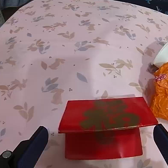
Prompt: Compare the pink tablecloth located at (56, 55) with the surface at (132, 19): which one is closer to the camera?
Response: The pink tablecloth located at (56, 55) is the nearer one.

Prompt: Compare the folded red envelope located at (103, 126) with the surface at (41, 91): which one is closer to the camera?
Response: The folded red envelope located at (103, 126) is the nearer one.

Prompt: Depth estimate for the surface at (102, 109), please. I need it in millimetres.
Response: It's about 132 millimetres away.

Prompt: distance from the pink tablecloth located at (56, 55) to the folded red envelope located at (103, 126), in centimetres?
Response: Estimated: 14.4 centimetres.

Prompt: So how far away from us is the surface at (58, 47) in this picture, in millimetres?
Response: Roughly 219 millimetres.

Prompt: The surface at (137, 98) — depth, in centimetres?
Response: Looks like 14.6 centimetres.

